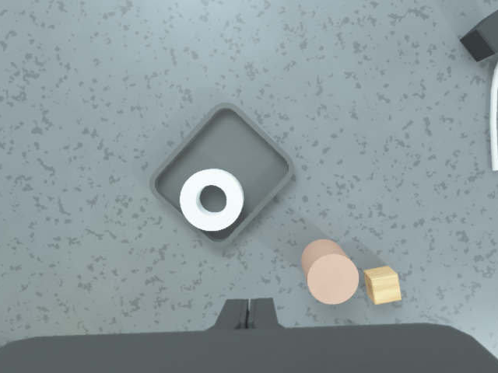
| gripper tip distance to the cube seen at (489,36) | 13 inches |
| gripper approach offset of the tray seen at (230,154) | 8 inches |
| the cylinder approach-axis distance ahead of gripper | 6 inches |
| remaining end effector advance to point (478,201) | 8 inches |
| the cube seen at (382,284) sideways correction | right by 5 inches |
